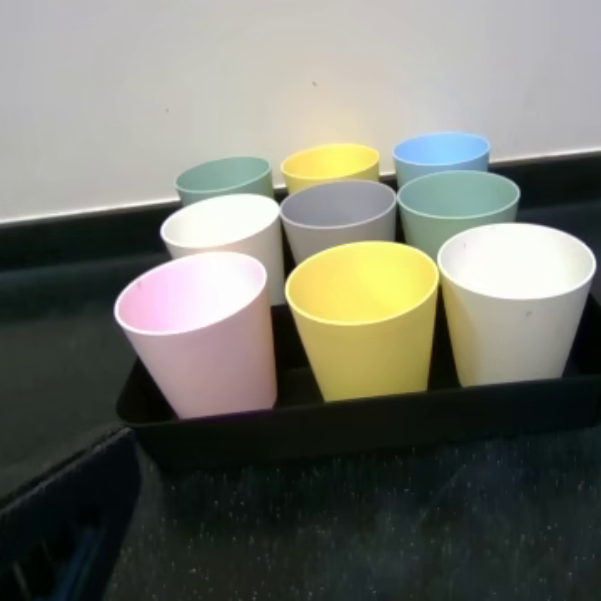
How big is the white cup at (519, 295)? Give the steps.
Actual size ≈ 8.2 cm
Edges: (513, 224), (527, 379)
Apparent size = √((527 - 513)² + (379 - 224)²) = 156 px
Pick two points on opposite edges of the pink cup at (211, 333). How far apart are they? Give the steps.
Actual size ≈ 6.7 cm
Edges: (133, 343), (271, 326)
Apparent size = √((271 - 133)² + (343 - 326)²) = 139 px
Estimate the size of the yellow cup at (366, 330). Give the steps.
Actual size ≈ 8.2 cm
Edges: (357, 242), (374, 395)
Apparent size = √((374 - 357)² + (395 - 242)²) = 154 px
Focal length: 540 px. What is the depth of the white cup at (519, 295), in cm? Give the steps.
Distance from the camera = focal length · actual size / apparent size = 540 · 8.2 / 156 = 28.4 cm
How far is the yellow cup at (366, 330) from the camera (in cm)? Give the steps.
Distance from the camera = focal length · actual size / apparent size = 540 · 8.2 / 154 = 28.8 cm
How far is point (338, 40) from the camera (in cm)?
41.8
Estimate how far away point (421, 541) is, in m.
0.244
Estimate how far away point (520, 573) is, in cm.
22.7
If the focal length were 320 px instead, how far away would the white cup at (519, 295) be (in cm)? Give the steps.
Distance from the camera = focal length · actual size / apparent size = 320 · 8.2 / 156 = 16.8 cm
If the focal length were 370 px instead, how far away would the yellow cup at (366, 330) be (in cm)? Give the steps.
Distance from the camera = focal length · actual size / apparent size = 370 · 8.2 / 154 = 19.7 cm
